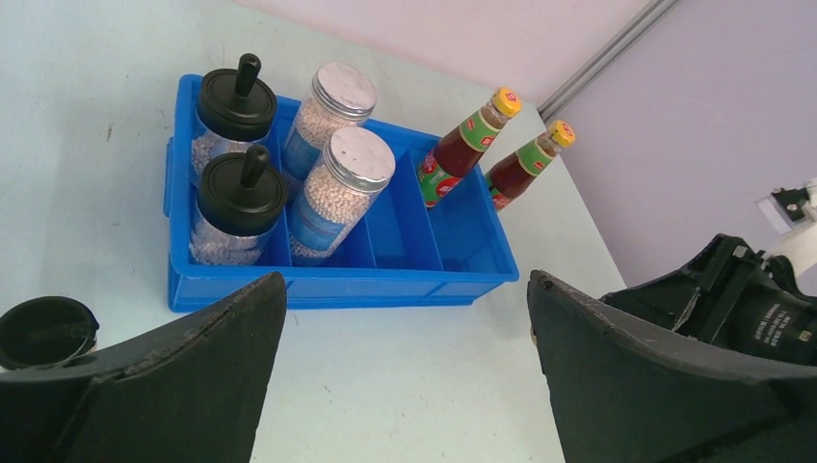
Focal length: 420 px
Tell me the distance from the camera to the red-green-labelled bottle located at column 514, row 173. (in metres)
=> 0.519 metres
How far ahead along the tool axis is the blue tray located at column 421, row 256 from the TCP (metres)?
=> 0.199 metres
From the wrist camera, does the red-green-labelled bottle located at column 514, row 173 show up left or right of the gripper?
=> right
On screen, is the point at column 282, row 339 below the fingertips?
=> yes
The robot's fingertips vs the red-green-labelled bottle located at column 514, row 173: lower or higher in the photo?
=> lower
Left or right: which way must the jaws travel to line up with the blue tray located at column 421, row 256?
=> right
